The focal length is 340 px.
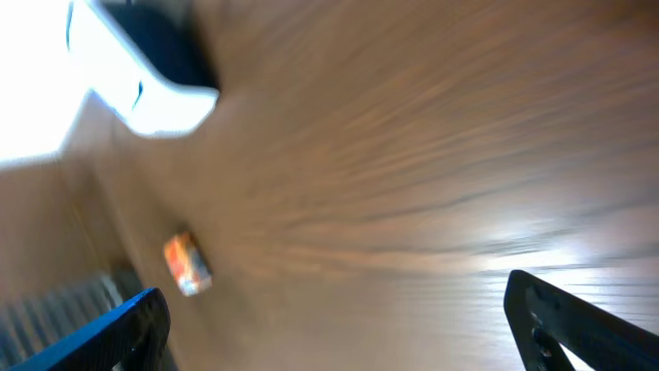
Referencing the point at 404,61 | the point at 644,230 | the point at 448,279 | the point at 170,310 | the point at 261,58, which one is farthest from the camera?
the point at 170,310

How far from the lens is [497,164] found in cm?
17.7

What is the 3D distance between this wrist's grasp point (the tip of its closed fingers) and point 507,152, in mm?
132

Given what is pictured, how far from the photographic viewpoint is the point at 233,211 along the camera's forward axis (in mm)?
371

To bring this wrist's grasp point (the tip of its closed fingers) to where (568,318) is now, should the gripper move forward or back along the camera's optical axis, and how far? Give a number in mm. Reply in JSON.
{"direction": "back", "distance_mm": 26}

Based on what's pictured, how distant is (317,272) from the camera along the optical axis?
0.307 meters

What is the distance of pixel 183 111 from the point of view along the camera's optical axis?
1.004 feet

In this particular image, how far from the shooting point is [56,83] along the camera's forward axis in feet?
1.698

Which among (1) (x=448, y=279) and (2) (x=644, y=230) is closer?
(2) (x=644, y=230)

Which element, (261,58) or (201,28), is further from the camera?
(201,28)

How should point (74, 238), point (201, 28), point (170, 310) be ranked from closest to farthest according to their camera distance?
point (201, 28)
point (170, 310)
point (74, 238)

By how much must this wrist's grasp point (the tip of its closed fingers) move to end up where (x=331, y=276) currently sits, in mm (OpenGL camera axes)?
(4, -47, -202)

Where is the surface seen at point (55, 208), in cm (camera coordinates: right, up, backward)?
(-72.9, -6.6, -88.8)

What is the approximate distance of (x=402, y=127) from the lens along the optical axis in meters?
0.206

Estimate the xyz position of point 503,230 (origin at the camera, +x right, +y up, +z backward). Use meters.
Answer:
(0.099, -0.026, -0.186)

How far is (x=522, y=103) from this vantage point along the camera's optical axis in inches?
6.34

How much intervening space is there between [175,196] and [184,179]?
0.165ft

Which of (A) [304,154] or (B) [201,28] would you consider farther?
(B) [201,28]

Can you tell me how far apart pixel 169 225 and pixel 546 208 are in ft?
1.603

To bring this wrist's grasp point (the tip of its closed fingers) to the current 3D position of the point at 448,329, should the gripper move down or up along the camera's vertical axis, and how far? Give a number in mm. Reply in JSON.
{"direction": "down", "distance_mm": 66}

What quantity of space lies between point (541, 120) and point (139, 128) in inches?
12.26

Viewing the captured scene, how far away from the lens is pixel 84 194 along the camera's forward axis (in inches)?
31.54

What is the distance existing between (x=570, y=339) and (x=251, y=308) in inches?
15.57

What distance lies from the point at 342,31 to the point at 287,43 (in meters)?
0.051

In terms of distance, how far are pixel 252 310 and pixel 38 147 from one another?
2.485 ft

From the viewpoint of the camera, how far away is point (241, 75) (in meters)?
0.289

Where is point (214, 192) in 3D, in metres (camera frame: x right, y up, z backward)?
(-0.128, -0.009, -0.383)
